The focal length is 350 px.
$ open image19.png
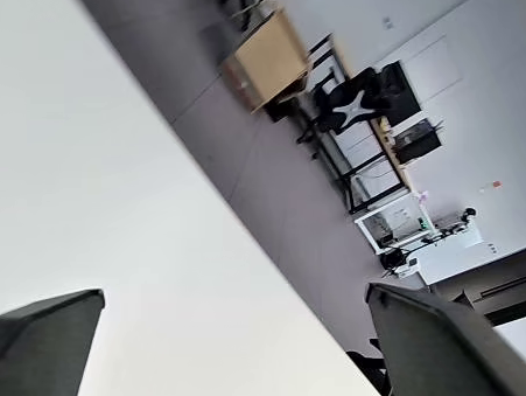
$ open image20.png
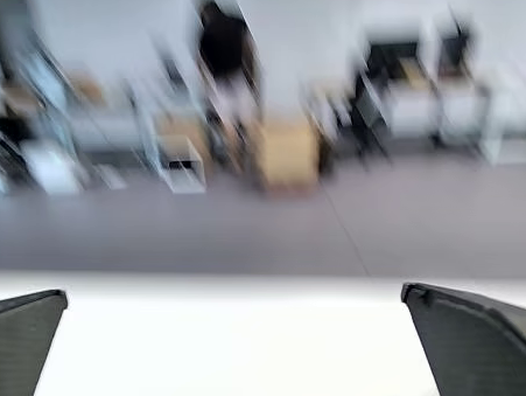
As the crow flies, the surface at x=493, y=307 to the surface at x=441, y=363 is 0.8 inches.
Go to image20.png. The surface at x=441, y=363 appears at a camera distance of 3.2 inches.
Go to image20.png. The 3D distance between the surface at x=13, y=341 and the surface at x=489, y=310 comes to 3.9 inches.
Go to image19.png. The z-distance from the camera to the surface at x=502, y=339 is 2.5 inches.
